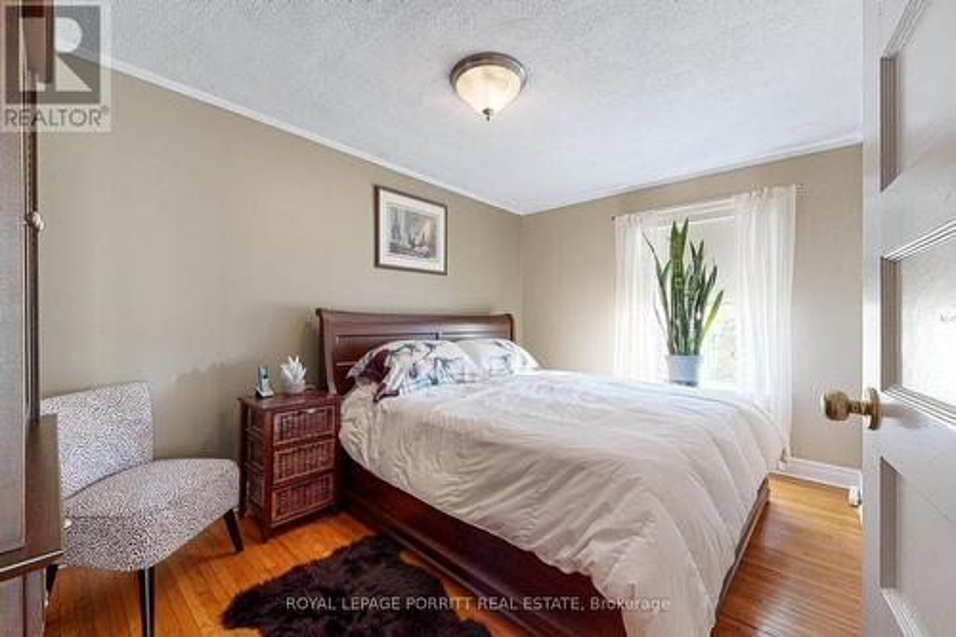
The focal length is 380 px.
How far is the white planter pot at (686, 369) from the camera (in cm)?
304.5
